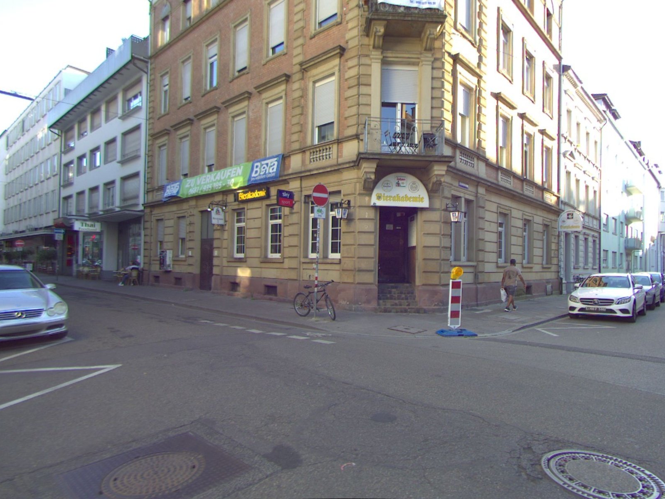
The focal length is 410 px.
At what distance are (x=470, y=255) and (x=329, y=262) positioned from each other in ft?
17.1

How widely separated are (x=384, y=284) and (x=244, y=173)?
7.35 metres

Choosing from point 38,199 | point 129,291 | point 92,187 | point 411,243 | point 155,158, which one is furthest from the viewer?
point 38,199

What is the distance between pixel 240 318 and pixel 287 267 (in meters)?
3.68

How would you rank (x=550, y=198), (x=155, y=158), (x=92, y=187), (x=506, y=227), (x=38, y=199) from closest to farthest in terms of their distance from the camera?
(x=506, y=227), (x=550, y=198), (x=155, y=158), (x=92, y=187), (x=38, y=199)

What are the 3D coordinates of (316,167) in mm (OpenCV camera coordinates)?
(-501, -2594, 13630)

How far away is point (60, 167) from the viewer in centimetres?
3700

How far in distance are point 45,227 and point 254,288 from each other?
99.6ft

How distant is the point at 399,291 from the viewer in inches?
518

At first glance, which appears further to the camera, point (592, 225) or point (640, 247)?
point (640, 247)

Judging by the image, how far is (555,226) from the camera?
21.7 metres

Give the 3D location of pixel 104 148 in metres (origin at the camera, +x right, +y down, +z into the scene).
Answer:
(-15.89, -6.75, 29.43)

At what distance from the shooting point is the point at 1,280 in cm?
918

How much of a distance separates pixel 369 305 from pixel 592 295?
697 cm

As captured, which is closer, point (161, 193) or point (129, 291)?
point (129, 291)

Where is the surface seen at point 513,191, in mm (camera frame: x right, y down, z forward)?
(7659, -2350, 17029)

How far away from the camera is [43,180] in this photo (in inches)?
1616

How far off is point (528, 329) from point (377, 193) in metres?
5.59

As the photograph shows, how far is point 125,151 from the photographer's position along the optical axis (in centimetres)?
2677

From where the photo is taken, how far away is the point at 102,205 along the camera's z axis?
96.1ft

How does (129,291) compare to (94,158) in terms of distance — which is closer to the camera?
(129,291)

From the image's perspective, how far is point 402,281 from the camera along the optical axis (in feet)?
44.3

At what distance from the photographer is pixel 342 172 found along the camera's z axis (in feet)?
42.8
